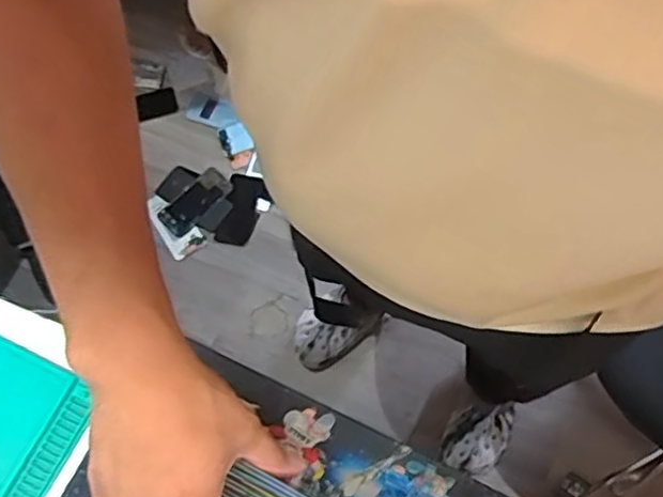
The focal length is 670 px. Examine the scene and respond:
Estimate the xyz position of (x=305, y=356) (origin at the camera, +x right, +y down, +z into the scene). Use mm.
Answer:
(-44, 202, 1255)

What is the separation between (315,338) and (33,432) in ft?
2.46

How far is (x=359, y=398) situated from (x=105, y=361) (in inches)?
36.34

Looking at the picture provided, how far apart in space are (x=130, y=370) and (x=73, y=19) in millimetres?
179

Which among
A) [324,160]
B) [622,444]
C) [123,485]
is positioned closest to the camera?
[324,160]

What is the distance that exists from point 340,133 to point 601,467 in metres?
1.02

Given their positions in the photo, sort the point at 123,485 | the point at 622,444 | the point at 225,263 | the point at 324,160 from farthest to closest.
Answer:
1. the point at 225,263
2. the point at 622,444
3. the point at 123,485
4. the point at 324,160

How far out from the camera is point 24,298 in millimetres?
1397

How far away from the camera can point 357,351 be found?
1.27 m

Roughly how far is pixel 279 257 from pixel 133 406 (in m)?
0.99

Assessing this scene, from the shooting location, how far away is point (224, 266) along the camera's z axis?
1349 millimetres

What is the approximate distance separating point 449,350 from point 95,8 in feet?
3.27

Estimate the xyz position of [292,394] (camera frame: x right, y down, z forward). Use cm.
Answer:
(-2.8, 11.2, 51.7)

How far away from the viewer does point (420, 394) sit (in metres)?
1.23

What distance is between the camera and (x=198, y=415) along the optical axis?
1.267ft

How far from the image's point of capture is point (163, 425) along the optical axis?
376mm

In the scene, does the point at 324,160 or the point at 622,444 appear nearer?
the point at 324,160

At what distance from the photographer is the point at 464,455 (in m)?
1.15

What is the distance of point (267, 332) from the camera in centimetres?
130.8

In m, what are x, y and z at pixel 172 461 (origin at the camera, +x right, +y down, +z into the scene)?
(-0.086, 0.117, 0.377)

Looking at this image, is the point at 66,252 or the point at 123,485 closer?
the point at 66,252

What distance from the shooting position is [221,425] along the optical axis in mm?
394
